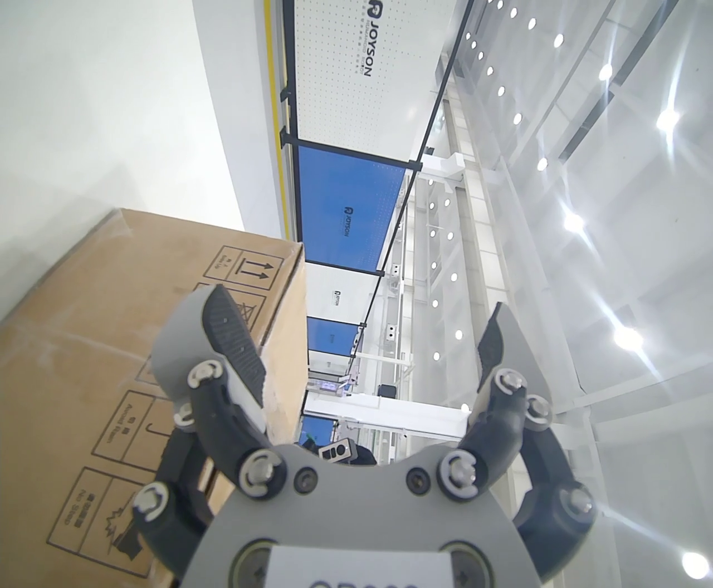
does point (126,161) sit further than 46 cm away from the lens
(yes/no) no
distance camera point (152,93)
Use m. 0.222 m
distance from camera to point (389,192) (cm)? 238.7 cm
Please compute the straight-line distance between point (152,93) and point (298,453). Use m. 0.320 m
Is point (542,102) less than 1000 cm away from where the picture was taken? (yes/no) yes
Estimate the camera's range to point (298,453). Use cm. 6.5 cm
